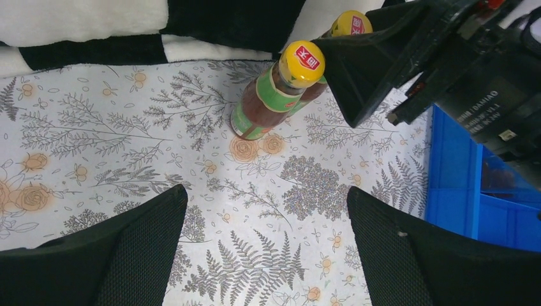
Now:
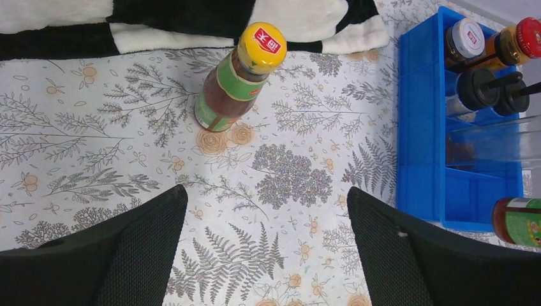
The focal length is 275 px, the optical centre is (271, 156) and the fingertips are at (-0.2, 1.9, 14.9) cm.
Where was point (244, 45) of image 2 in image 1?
[285, 61]
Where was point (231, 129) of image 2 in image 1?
[263, 139]
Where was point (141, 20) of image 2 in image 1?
[189, 32]
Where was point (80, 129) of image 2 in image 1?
[127, 129]
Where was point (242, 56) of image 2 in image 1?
[283, 70]
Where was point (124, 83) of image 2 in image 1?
[168, 89]
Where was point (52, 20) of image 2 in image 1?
[115, 31]
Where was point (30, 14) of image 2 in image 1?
[99, 26]
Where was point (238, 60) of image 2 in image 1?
[278, 74]
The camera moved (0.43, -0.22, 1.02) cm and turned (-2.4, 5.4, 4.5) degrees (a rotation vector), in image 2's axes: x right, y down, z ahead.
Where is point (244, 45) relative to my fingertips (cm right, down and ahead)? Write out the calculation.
Same point in image 1: (285, 61)
Lens distortion: small
With the camera's turn undone = (285, 61) rotated by (2.4, -5.4, -4.5) degrees = (251, 48)
Shift in x = 251 - 244 = 7 px, too small to triangulate
Depth by eye ≈ 17.9 cm
Right of the camera = (x - centre x) × depth / focal length = (244 - 271) × 17.9 / 275 = -1.8 cm
Down from the camera = (y - centre y) × depth / focal length = (45 - 156) × 17.9 / 275 = -7.2 cm
From the fingertips = (right, down, depth) - fingertips = (-1.8, -7.2, 17.9) - (-0.2, 1.9, 14.9) = (-1.6, -9.1, 3.0) cm
Between the fingers? no
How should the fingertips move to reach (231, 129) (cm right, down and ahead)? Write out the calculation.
Same point in image 1: (263, 139)
Lens distortion: small
With the camera's turn undone = (263, 139) rotated by (2.4, -5.4, -4.5) degrees = (235, 129)
Shift in x = 235 - 231 = 4 px, too small to triangulate
Depth by eye ≈ 36.5 cm
Right of the camera = (x - centre x) × depth / focal length = (231 - 271) × 36.5 / 275 = -5.3 cm
Down from the camera = (y - centre y) × depth / focal length = (129 - 156) × 36.5 / 275 = -3.6 cm
From the fingertips = (right, down, depth) - fingertips = (-5.3, -3.6, 36.5) - (-0.2, 1.9, 14.9) = (-5.1, -5.5, 21.6) cm
Between the fingers? no
